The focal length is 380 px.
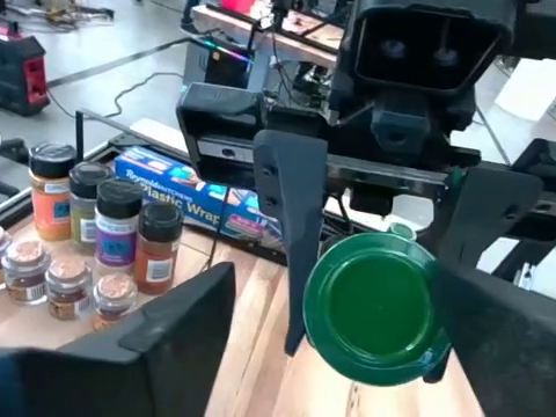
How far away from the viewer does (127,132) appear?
738mm

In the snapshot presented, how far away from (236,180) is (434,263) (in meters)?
0.116

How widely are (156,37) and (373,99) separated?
13.323 feet

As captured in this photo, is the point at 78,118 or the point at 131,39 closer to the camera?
the point at 78,118

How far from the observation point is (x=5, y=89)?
2.028 m

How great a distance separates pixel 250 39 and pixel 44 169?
1.947 m

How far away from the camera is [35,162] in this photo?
405 mm

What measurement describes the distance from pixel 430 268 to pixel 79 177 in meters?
0.390

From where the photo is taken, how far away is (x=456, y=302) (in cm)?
9.1

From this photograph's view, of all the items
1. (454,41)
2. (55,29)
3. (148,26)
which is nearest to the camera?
(454,41)

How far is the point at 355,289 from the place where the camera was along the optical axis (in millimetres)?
111

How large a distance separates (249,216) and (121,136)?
0.318 meters

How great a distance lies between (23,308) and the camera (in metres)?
0.383

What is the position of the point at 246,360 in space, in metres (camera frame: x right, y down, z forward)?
(-0.038, 0.182, 0.448)

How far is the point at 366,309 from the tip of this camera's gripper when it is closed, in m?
0.014

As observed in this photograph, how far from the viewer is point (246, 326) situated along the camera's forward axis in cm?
48.7

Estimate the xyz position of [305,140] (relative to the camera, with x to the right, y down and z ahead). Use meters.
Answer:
(0.010, -0.026, 0.142)

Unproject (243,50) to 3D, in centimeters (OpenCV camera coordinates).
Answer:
(-20.7, -97.3, 232.5)

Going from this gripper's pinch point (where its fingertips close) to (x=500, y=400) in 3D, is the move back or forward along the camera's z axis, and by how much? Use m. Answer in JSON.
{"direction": "back", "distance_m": 0.034}

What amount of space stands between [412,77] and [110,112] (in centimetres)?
251.5

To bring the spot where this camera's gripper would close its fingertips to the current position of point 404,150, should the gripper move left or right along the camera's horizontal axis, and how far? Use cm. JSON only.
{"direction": "right", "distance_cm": 3.6}

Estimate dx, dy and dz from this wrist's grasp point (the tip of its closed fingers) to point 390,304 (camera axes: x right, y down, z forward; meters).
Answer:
(0.017, 0.008, 0.001)

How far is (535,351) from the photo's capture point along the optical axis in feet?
0.210

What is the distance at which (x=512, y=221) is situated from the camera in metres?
0.139

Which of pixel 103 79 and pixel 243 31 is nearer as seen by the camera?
pixel 243 31

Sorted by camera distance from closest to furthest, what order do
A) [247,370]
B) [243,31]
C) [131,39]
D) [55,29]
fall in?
[247,370] < [243,31] < [55,29] < [131,39]

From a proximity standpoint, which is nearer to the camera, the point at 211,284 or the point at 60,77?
the point at 211,284
